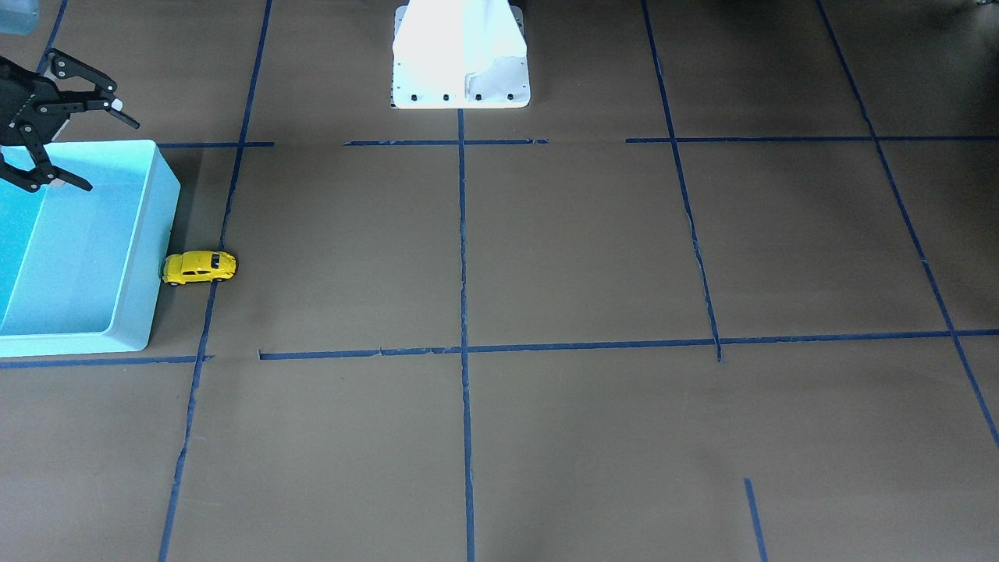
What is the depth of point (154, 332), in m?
0.819
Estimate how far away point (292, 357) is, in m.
0.813
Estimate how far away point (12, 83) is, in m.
0.465
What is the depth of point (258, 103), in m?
1.011
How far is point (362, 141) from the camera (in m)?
0.983
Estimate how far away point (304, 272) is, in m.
0.876
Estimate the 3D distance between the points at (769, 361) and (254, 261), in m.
0.840
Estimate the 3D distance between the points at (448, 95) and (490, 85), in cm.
8.4
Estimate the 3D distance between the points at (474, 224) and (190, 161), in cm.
52.0
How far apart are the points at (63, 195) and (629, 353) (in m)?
0.978
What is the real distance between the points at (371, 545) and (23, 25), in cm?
72.3
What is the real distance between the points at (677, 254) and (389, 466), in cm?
57.5
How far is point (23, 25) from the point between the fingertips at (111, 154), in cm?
14.5
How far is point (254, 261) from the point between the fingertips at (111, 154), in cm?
27.4
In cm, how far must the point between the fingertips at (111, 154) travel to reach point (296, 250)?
29.5
